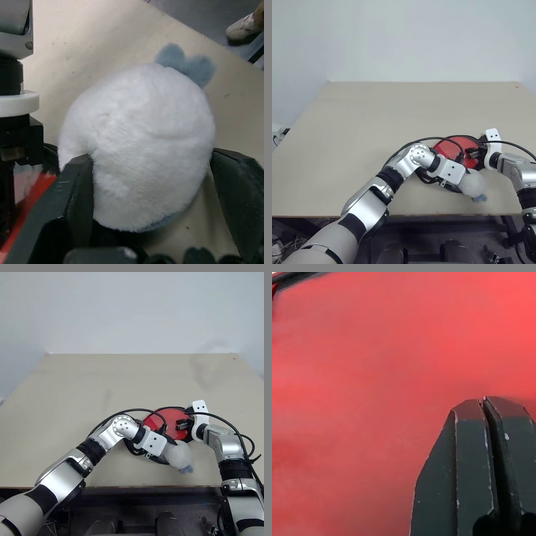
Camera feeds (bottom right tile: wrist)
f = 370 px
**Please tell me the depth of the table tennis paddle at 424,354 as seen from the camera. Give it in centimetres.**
12.0 centimetres

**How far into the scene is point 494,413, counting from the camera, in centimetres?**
8.2 centimetres

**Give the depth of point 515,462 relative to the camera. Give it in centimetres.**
6.8 centimetres

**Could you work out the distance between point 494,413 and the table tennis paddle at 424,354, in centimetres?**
4.4 centimetres

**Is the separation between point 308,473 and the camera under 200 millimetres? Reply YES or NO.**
YES

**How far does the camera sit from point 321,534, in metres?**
0.104 metres

